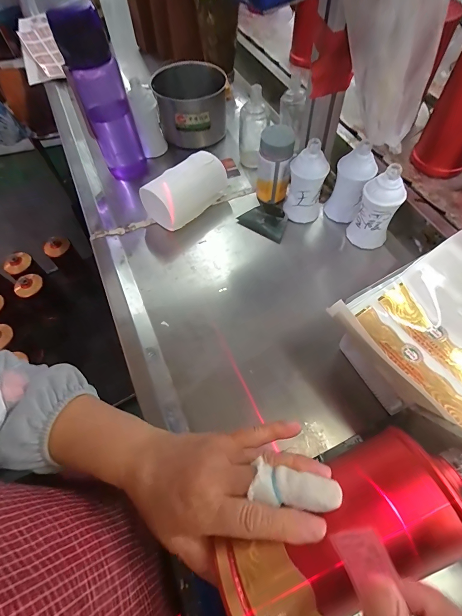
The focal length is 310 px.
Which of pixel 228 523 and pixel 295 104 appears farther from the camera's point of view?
pixel 295 104

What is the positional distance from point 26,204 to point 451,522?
176.9cm

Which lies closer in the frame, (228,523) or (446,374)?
(228,523)

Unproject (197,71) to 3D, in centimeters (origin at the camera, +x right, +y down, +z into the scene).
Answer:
(-6.2, -43.4, 59.7)

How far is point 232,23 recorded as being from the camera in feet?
2.22

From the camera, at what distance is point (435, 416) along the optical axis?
0.25 meters

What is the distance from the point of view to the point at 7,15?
4.871 ft

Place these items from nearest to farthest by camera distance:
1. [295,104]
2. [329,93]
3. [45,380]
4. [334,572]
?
[334,572] < [45,380] < [329,93] < [295,104]

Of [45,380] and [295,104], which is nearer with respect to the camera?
[45,380]

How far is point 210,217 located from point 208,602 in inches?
19.40

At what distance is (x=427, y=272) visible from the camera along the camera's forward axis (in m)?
0.37

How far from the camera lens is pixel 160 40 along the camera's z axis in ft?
2.74

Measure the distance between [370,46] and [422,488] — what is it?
42.5cm

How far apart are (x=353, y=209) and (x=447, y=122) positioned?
0.19 metres

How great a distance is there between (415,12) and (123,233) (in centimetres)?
43.6

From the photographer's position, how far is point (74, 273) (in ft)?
4.09

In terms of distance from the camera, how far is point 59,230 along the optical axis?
1.47m

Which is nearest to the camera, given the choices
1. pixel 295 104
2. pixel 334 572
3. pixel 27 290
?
pixel 334 572

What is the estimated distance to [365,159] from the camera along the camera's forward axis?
1.448 feet

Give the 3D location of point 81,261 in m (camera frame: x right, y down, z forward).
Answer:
(-0.577, -0.178, 1.229)

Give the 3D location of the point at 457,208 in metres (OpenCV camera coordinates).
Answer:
(0.353, -0.154, 0.486)

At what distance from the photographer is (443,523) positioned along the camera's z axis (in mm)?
194

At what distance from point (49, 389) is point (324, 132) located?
1.671 feet
